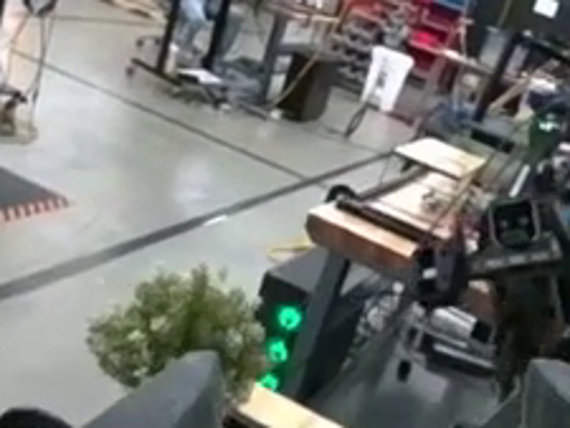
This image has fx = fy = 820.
Not the pixel distance, the real one: how far is the point at (219,257) from the point at (404,373)? I need it in metres. Digits only.

1.20

Depth to the point at (269,322), please. I need it in metres. Digits only.

2.53

In this image, which is closer: the point at (67,130) or the point at (219,257)?

point at (219,257)

Let me know the depth of the point at (8,3). I need it in metres. Digits only.

4.87

which is nearer, the point at (241,193) or the point at (411,335)

point at (411,335)

Tell me the distance from the viewpoint to the point at (404,373). I need it in metres. Digits only.

2.93

